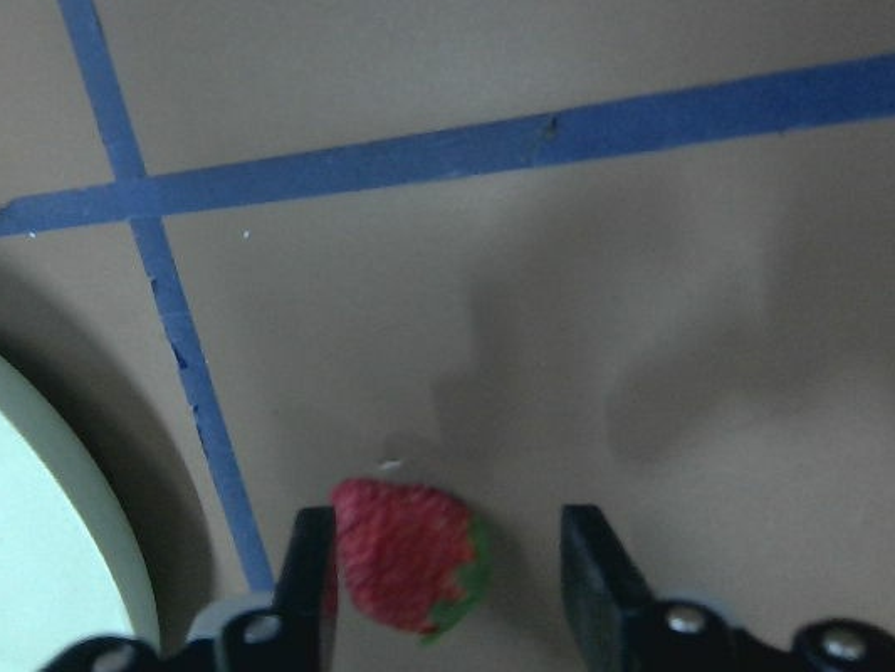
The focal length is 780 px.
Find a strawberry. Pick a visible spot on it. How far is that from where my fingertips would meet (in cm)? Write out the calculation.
Where the fingertips would meet: pixel (448, 552), depth ≈ 16.0 cm
Strawberry: pixel (410, 538), depth ≈ 17.5 cm
Forward = object depth - fingertip depth = 17.5 - 16.0 = 1.5 cm
Right of the fingertips ≈ -0.7 cm
Down from the fingertips ≈ 0.2 cm
Straight-line distance = √(forward² + right² + down²) = √(1.5² + (-0.7)² + 0.2²) = 1.7 cm
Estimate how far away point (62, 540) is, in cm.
23.5
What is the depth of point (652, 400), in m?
0.155
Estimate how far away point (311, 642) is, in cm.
11.2
